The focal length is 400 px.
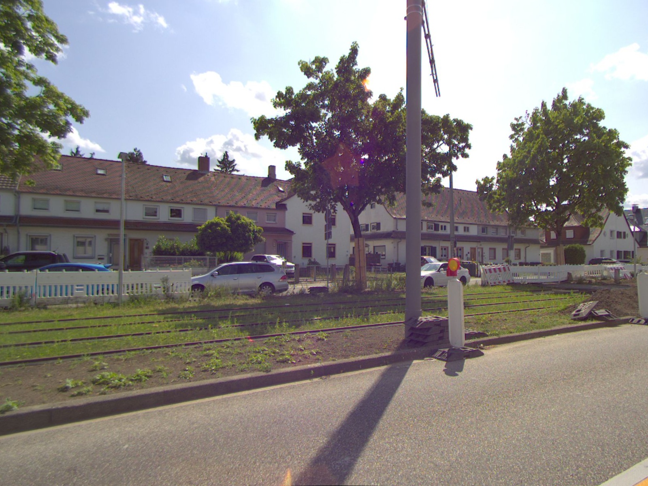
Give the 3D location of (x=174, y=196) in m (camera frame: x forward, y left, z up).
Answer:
(31.63, 11.64, 3.49)

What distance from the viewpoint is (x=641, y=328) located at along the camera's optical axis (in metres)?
8.33

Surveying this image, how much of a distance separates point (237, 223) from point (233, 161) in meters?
57.1

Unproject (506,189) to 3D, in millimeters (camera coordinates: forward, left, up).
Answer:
(23326, -10872, 3035)

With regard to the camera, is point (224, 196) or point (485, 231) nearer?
point (224, 196)

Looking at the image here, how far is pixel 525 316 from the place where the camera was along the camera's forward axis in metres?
9.84

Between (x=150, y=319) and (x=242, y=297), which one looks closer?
(x=150, y=319)

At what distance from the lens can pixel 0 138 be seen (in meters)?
13.5

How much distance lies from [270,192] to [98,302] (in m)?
24.8

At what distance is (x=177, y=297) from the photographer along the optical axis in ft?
43.4

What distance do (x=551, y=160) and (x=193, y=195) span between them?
84.3ft

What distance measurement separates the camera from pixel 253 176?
38768mm

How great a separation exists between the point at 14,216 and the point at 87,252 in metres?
4.54

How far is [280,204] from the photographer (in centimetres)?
3578

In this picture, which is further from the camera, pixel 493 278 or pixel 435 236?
pixel 435 236

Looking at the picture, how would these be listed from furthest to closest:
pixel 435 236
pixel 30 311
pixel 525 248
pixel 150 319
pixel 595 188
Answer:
pixel 525 248
pixel 435 236
pixel 595 188
pixel 30 311
pixel 150 319

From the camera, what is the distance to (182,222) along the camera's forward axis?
102 feet

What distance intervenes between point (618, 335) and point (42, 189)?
31787 mm

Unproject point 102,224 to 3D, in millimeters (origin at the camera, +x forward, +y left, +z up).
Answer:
(28273, 15324, 1219)

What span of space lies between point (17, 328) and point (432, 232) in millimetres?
40336

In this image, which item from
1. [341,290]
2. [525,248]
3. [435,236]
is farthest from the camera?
[525,248]

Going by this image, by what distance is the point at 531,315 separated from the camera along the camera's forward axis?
942 cm

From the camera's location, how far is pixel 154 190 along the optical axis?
3139 cm
